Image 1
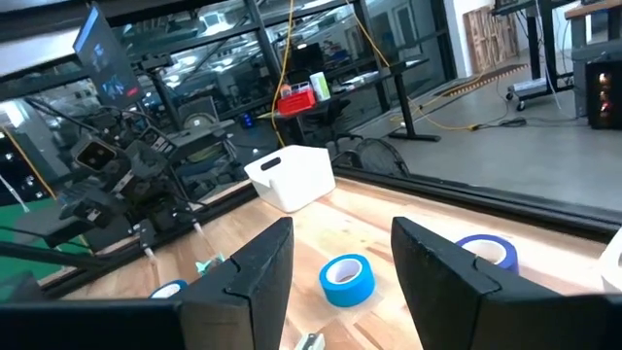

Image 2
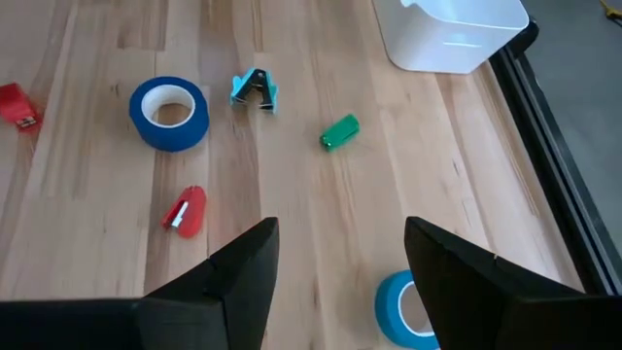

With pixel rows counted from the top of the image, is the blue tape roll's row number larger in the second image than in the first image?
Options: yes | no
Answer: no
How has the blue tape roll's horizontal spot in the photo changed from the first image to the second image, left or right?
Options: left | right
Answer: left
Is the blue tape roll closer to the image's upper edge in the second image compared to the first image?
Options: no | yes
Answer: yes
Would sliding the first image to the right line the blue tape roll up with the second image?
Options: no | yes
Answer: no
